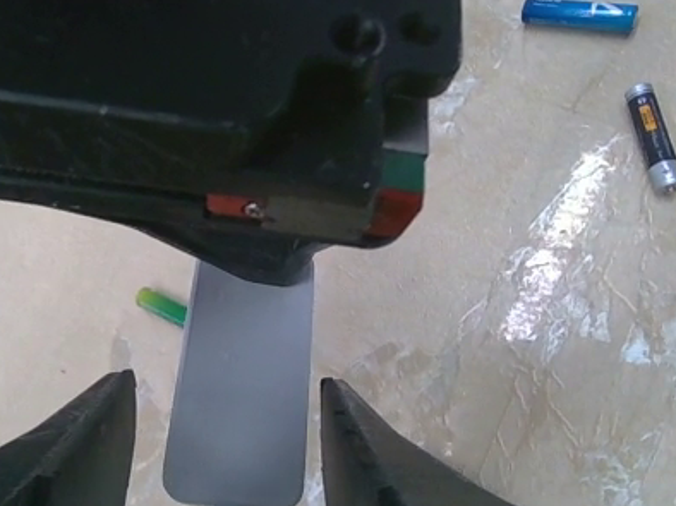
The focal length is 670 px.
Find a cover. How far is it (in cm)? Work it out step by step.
Position in the image: (244, 381)
Edge pixels: (175, 388), (307, 396)
Apparent span = √((307 - 175)² + (396 - 388)²) = 132 px
Actual span ≈ 2.7 cm
Depth = focal length · actual span / apparent span = 670 · 2.7 / 132 = 13.7 cm
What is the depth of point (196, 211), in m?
0.066
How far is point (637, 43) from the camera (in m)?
0.261
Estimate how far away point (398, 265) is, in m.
0.281
